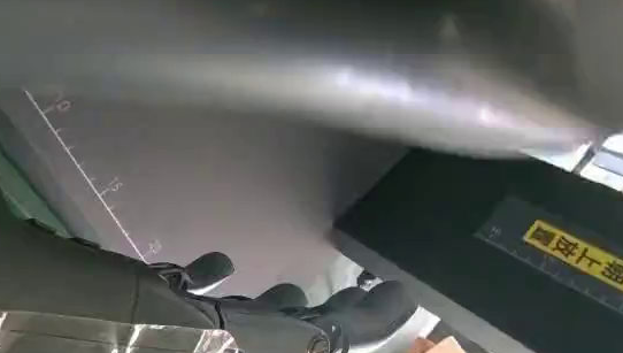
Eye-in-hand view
How far apart, point to point, are pixel <293, 245> and pixel <318, 182> (millimeters)? A rough figure will do.

50 millimeters

Straight-line distance, pixel <279, 187> to pixel <222, 215> (millimeters)? A rough figure will do.

44 millimeters

Find the depth of pixel <222, 215>. [millimeters] A rough figure will do.

293 millimeters

Compute the depth of pixel <293, 245> in camera coordinates. [millimeters] A rough figure will do.

357 millimeters

Report the point-to-point distance between pixel <250, 185> and pixel <277, 170>. [millimeters] A rough figure will do.

22 millimeters

Are the camera and pixel <239, 250> separated by more than 650 millimeters? (Y/N)

N

What's the z-distance of pixel <318, 182> from the camera (millimeters)? A rough figure will do.

346 millimeters

